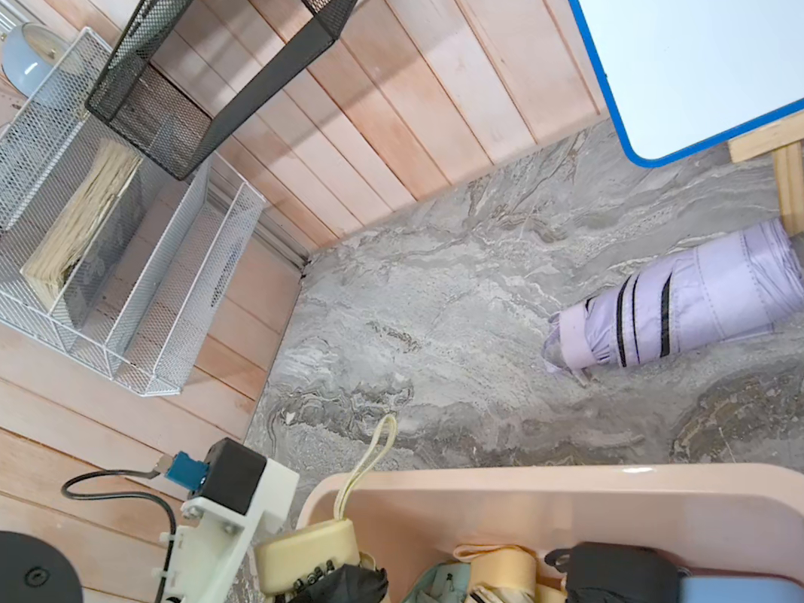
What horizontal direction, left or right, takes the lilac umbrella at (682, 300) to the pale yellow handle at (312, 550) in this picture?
left

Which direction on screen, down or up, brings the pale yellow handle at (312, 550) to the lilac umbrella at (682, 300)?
up

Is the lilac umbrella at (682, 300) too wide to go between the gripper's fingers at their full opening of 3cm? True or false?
true

